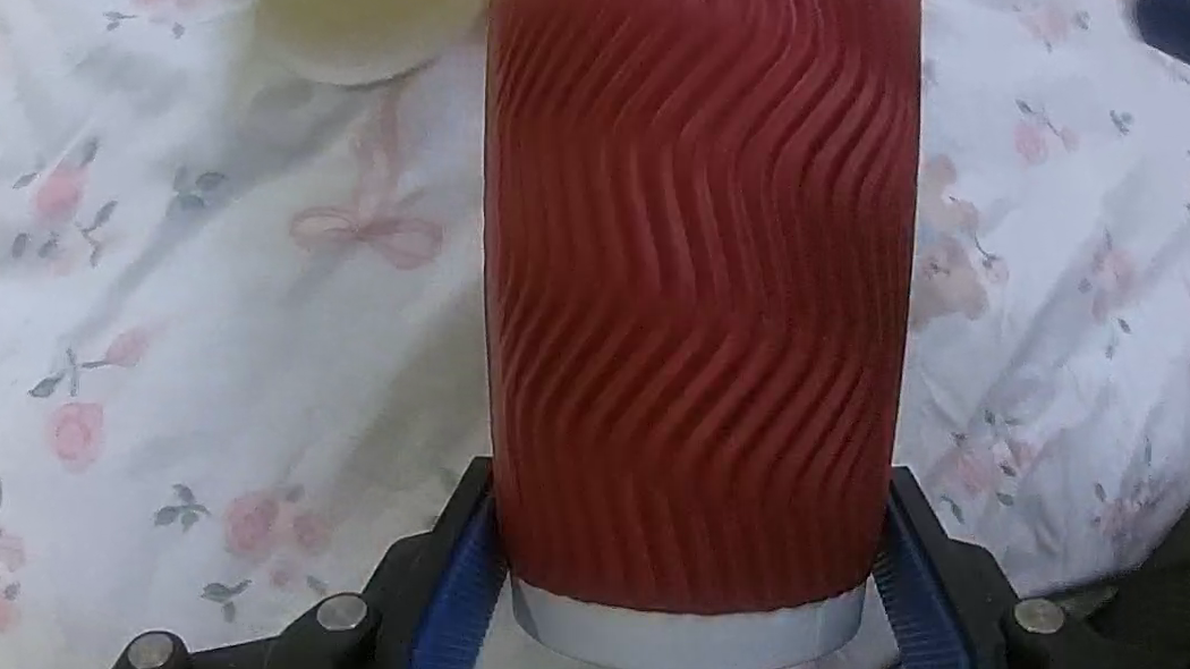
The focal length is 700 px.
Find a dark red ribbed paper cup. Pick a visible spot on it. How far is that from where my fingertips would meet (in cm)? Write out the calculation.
Where the fingertips would meet: pixel (688, 483), depth ≈ 13.1 cm
Dark red ribbed paper cup: pixel (706, 9), depth ≈ 8.1 cm
Forward = object depth - fingertip depth = 8.1 - 13.1 = -5.0 cm
Right of the fingertips ≈ 0.2 cm
Down from the fingertips ≈ -7.0 cm
Total distance = √(forward² + right² + down²) = √((-5.0)² + 0.2² + (-7.0)²) = 8.6 cm
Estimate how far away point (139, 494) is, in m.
0.14
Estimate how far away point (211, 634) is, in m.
0.14
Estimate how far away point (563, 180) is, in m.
0.09
